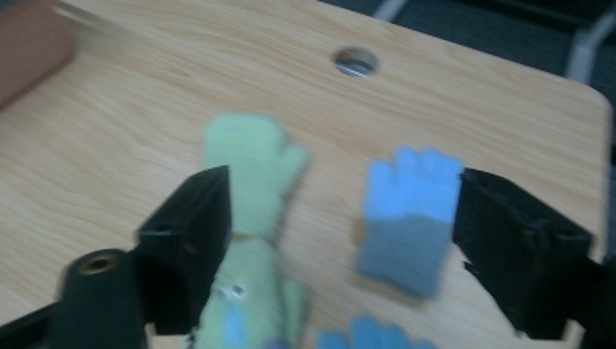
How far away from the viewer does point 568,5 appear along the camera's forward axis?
1.454 metres

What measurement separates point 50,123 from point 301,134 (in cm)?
23.0

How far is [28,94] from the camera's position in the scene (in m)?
0.336

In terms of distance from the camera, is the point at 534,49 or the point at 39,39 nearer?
the point at 39,39

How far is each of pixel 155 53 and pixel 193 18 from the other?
2.85 inches

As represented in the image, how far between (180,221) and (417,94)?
0.327 metres

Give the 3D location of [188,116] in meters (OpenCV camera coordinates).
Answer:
(-0.111, -0.054, 0.326)

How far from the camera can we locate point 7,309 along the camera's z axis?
22.9cm

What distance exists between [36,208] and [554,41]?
1762 millimetres

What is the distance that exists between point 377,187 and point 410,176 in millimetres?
30

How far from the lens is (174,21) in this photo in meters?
0.407

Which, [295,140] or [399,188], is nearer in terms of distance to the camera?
[399,188]

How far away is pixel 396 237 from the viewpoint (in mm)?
251

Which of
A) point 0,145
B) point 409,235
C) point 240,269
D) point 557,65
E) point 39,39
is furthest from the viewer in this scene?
point 557,65

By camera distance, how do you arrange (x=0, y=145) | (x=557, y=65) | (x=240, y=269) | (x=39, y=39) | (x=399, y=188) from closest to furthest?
(x=240, y=269)
(x=399, y=188)
(x=0, y=145)
(x=39, y=39)
(x=557, y=65)

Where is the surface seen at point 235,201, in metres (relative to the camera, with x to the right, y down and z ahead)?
(-0.053, 0.020, 0.258)

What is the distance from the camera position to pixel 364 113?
1.099 feet

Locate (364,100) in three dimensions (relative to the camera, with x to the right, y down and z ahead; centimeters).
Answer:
(5.6, -7.3, 34.4)

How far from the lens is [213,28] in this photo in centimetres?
40.3

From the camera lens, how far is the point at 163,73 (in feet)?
1.176

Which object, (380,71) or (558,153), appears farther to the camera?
(380,71)

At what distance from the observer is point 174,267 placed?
2.65 inches

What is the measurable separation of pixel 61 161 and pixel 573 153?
45.0 centimetres
